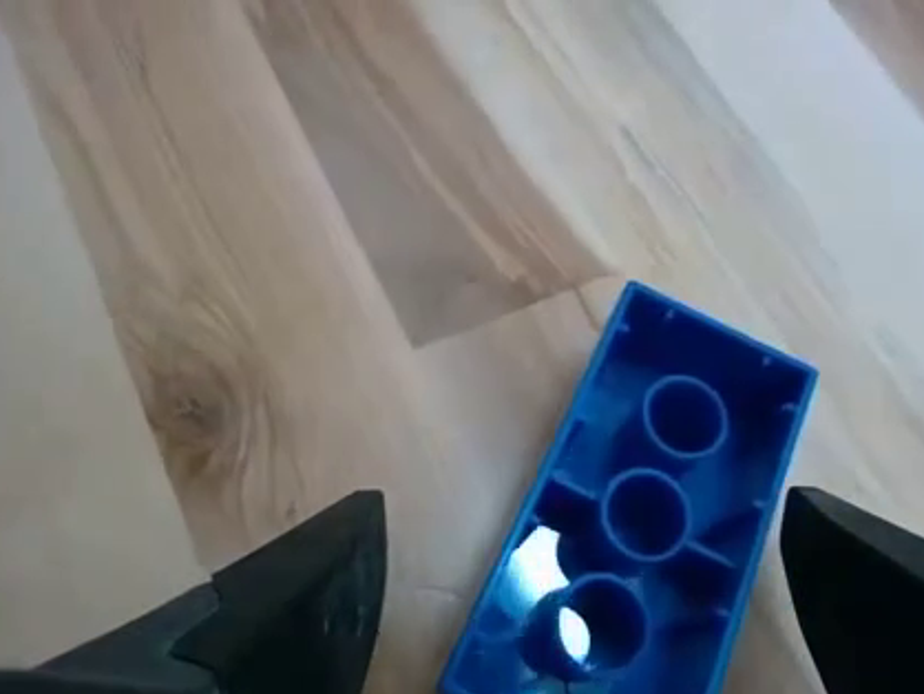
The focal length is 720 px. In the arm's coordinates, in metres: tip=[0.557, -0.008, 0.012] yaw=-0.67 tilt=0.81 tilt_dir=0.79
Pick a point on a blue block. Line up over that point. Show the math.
Blue block: pixel (635, 531)
Where the gripper would land: (583, 521)
Error right in the image: about 0.009 m
Error up in the image: about 0.000 m
Image right, in the arm's axes = (cos(yaw), sin(yaw)) = (cos(-0.67), sin(-0.67)) = (0.784, -0.621)
Image up, in the arm's axes = (-sin(yaw), cos(yaw)) = (0.621, 0.784)
Move = error right * image right + error up * image up = 0.009 * (0.784, -0.621) + 0.000 * (0.621, 0.784) = (0.007, -0.006) m
New position = tip + move = (0.557, -0.008) + (0.007, -0.006) = (0.564, -0.014) m
Distance to move = sqrt(0.007^2 + (-0.006)^2) = 0.009 m
Lined up before moving (within 0.02 m)? 0.009 < 0.02, so yes
